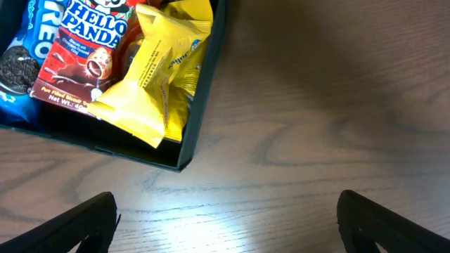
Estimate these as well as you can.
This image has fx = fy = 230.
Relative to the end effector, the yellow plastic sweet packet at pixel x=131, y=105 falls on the left.
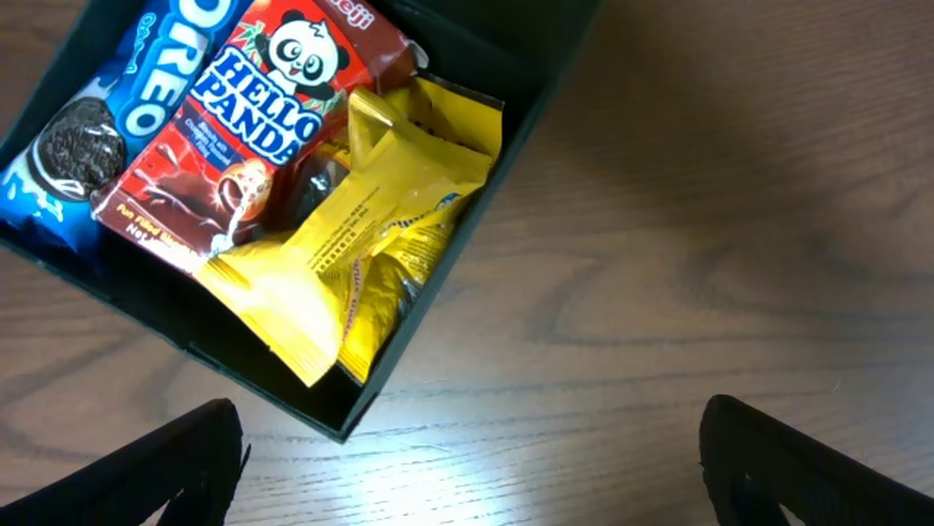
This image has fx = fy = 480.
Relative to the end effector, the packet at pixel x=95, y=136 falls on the left.
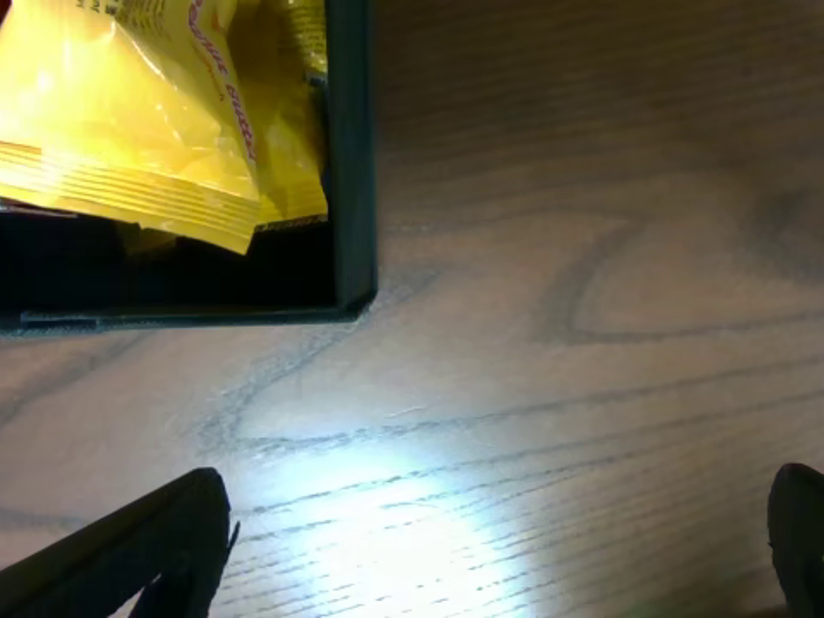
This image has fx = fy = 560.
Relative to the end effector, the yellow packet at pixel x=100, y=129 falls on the left.
